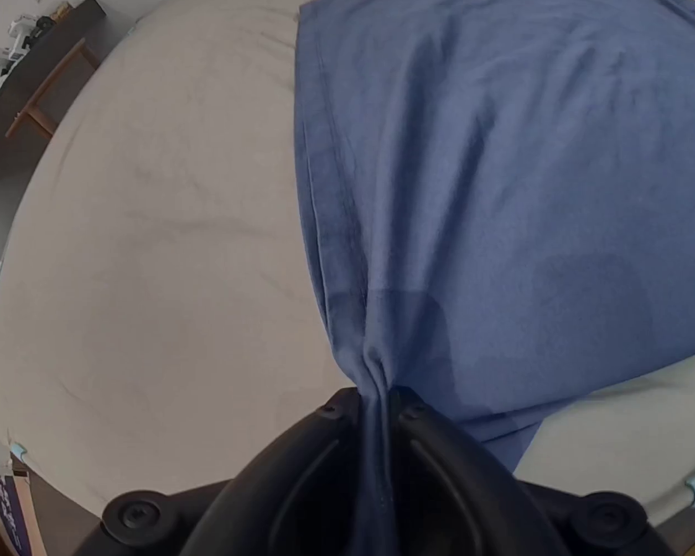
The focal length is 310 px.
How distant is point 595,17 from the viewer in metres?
0.169

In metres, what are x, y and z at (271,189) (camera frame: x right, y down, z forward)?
(-0.049, -0.055, 0.190)

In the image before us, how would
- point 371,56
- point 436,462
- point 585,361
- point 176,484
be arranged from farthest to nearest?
point 371,56
point 176,484
point 585,361
point 436,462

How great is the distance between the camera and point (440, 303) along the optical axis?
146 mm

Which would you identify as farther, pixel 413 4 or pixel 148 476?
pixel 413 4

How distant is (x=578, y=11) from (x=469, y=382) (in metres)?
0.360

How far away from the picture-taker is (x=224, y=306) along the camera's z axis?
173mm

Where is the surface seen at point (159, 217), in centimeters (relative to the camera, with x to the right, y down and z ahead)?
(-14.9, -4.4, 21.8)

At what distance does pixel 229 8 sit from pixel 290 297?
54.7 centimetres

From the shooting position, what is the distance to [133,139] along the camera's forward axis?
28.8 centimetres

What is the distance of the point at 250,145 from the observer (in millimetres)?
212

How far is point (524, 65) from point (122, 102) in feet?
1.743

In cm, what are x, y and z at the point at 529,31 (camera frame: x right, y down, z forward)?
(15.3, -21.0, 18.2)

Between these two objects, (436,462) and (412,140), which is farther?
(412,140)

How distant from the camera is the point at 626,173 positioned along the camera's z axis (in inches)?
5.35

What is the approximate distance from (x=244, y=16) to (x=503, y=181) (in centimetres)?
44.5

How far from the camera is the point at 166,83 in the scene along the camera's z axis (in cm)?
32.0

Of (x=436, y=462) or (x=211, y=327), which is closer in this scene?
(x=436, y=462)

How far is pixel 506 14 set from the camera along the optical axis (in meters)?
0.195

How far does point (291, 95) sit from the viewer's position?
0.220 meters

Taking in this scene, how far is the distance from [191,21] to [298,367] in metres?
0.661

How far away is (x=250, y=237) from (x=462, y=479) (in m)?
0.164

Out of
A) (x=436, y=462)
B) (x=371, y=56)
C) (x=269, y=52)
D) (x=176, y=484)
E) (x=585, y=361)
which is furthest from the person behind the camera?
(x=269, y=52)
